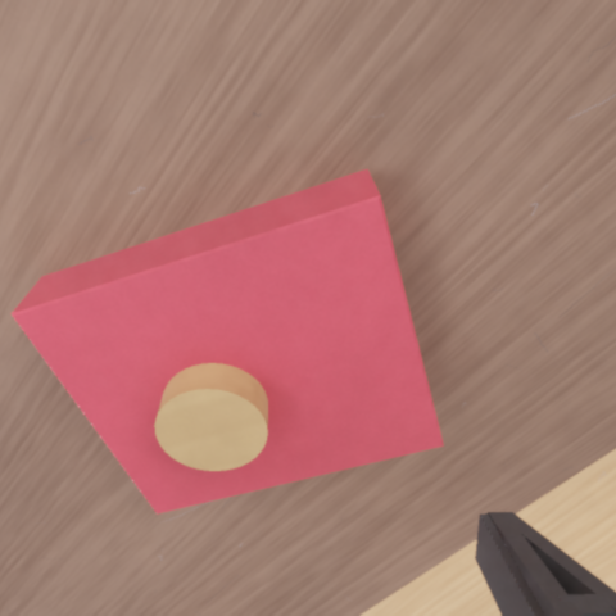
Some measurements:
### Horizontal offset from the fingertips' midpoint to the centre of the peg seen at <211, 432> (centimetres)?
0.7

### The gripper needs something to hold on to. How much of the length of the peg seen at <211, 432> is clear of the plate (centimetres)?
0.8

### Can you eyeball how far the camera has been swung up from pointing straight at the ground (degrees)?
32

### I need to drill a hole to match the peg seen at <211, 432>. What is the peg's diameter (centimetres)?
2.4

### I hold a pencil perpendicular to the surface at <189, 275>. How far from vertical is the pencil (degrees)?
0

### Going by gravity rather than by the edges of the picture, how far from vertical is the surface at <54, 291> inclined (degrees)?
0

